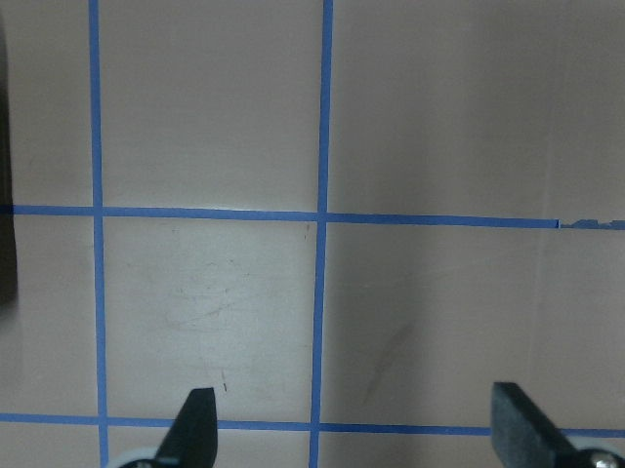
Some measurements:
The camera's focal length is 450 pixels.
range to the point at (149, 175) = 47 cm
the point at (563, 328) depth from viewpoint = 49 cm
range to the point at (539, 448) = 11 cm
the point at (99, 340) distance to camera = 50 cm
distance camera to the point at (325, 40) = 46 cm
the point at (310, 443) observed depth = 51 cm
